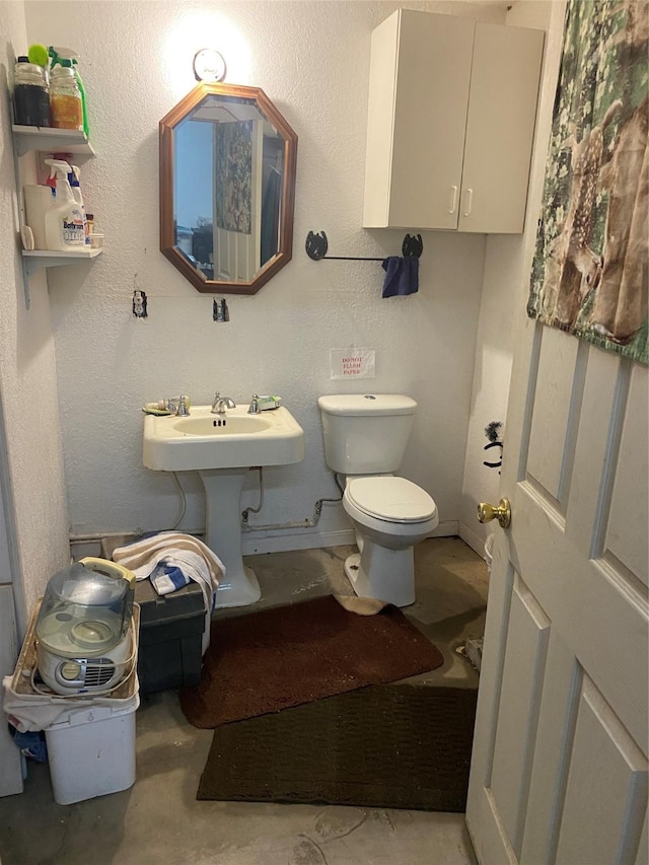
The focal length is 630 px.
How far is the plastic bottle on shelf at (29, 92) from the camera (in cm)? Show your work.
Opposite edges: (26, 56), (30, 127)
Actual span ≈ 19.6 cm
Apparent span = √((30 − 26)² + (127 − 56)²) = 71 px
Depth = focal length × actual span / apparent span = 630 × 19.6 / 71 = 173.9 cm
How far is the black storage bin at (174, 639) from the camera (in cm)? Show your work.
Opposite edges: (147, 581), (151, 696)
Actual span ≈ 36.3 cm
Apparent span = √((151 − 147)² + (696 − 581)²) = 115 px
Depth = focal length × actual span / apparent span = 630 × 36.3 / 115 = 198.9 cm
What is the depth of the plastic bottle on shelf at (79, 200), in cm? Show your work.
Opposite edges: (72, 164), (86, 245)
Actual span ≈ 26.8 cm
Apparent span = √((86 − 72)² + (245 − 164)²) = 82 px
Depth = focal length × actual span / apparent span = 630 × 26.8 / 82 = 205.9 cm
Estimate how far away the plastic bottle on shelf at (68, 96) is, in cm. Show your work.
Opposite edges: (63, 62), (68, 130)
Actual span ≈ 19.5 cm
Apparent span = √((68 − 63)² + (130 − 62)²) = 68 px
Depth = focal length × actual span / apparent span = 630 × 19.5 / 68 = 180.7 cm
